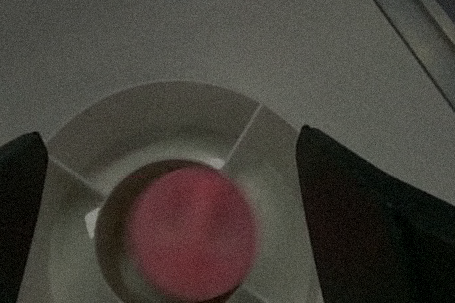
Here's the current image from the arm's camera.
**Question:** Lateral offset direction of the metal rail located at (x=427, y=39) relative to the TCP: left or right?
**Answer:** Right.

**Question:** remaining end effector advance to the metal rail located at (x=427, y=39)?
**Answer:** 18.2 centimeters.

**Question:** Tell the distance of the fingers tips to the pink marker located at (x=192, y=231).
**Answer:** 3.1 centimeters.

